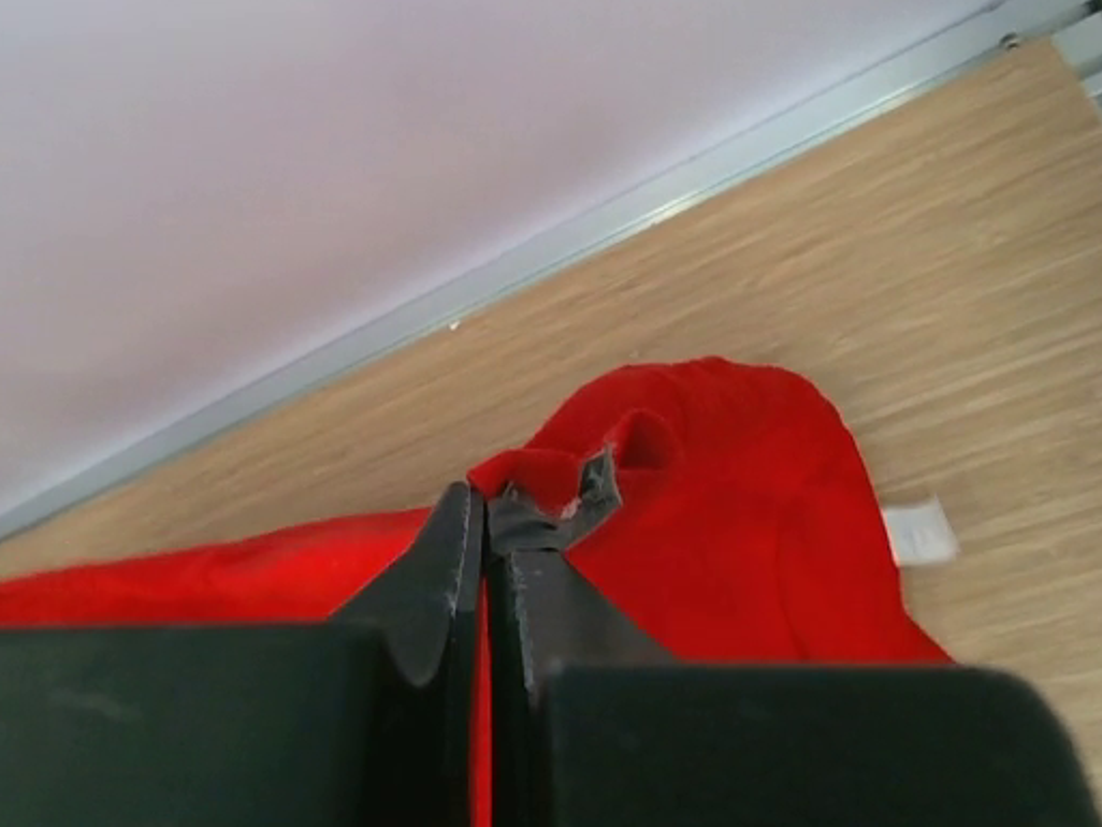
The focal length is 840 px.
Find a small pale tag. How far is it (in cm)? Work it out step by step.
Position in the image: (918, 529)
Edges: (915, 505), (927, 564)
Size in pixels = √((927 − 915)² + (564 − 505)²) = 60 px
True size ≈ 2.5 cm
Distance from the camera = focal length × true size / size in pixels = 840 × 2.5 / 60 = 35.0 cm
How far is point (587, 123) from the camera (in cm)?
43.1
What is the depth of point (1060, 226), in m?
0.357
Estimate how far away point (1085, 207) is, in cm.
35.4
